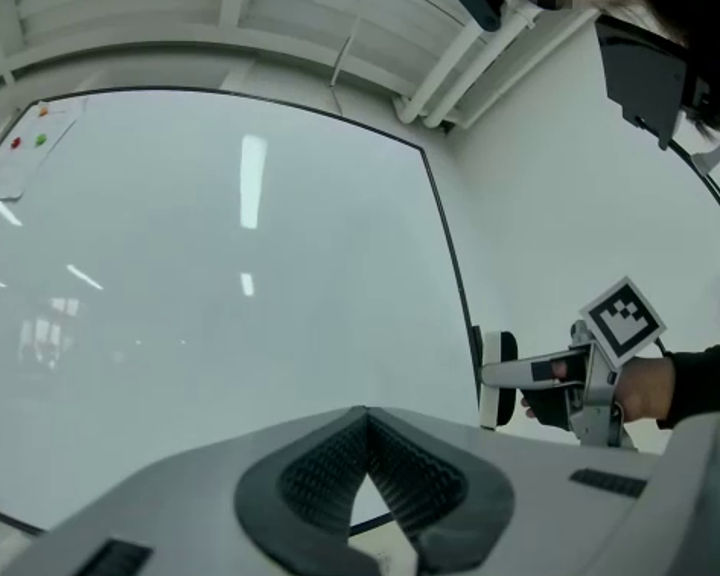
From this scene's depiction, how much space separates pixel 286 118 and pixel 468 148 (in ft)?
5.097

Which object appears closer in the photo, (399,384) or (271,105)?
(399,384)

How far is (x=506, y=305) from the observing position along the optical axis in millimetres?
1186

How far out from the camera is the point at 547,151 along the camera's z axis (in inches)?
38.36

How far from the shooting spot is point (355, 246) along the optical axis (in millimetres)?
434

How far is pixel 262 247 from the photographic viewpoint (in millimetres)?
353

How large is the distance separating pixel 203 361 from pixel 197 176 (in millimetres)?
316

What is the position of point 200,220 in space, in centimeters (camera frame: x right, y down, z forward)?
(-25.5, -11.1, 32.1)

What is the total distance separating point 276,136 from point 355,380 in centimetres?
52.2

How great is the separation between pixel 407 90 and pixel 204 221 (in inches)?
65.97

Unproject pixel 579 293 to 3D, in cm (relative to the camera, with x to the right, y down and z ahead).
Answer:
(103.9, 1.3, 83.6)

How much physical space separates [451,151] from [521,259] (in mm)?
1058

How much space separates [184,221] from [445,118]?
1.759m

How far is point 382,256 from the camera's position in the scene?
0.454 m

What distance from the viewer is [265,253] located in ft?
1.156

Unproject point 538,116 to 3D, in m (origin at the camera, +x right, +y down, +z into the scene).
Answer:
(1.061, -1.055, 0.991)

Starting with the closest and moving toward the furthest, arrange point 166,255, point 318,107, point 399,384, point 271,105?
point 166,255 → point 399,384 → point 271,105 → point 318,107

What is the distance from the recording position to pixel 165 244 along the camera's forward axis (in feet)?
0.936

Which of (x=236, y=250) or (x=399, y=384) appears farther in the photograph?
(x=399, y=384)

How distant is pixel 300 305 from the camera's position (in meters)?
0.350

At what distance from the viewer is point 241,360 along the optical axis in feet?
0.938

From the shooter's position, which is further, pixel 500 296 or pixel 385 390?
pixel 500 296

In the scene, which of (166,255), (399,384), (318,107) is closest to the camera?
(166,255)
